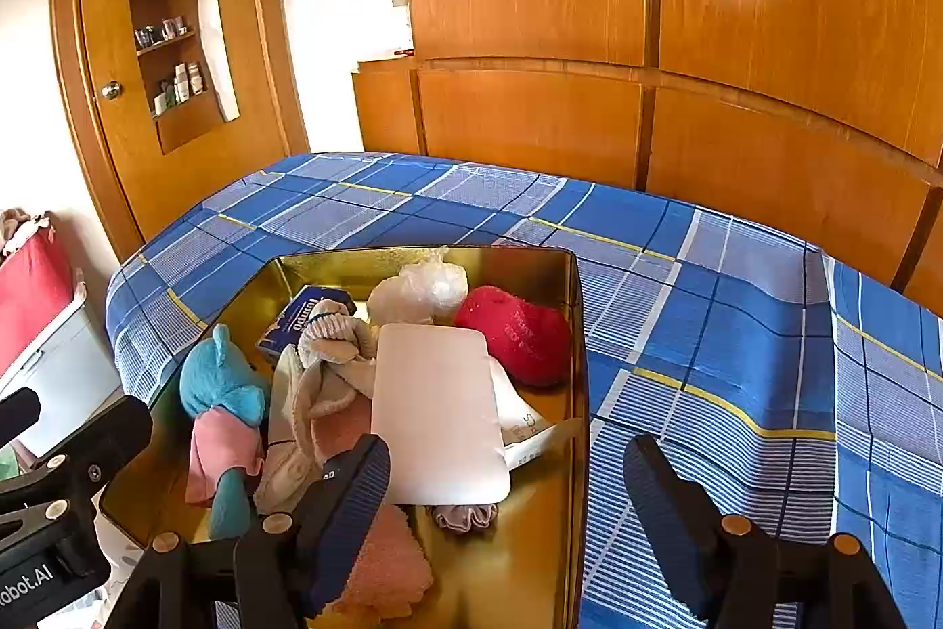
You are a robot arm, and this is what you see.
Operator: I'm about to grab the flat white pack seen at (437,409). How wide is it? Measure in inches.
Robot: 2.2 in
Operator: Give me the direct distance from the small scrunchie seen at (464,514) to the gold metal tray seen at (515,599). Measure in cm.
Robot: 5.0 cm
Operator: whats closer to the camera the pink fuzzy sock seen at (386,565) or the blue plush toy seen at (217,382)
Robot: the pink fuzzy sock
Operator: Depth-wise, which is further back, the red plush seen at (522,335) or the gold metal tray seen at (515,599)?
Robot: the red plush
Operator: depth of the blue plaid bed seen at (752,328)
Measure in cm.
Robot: 30.2 cm
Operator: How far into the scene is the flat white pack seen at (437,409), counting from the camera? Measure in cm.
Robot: 18.3 cm
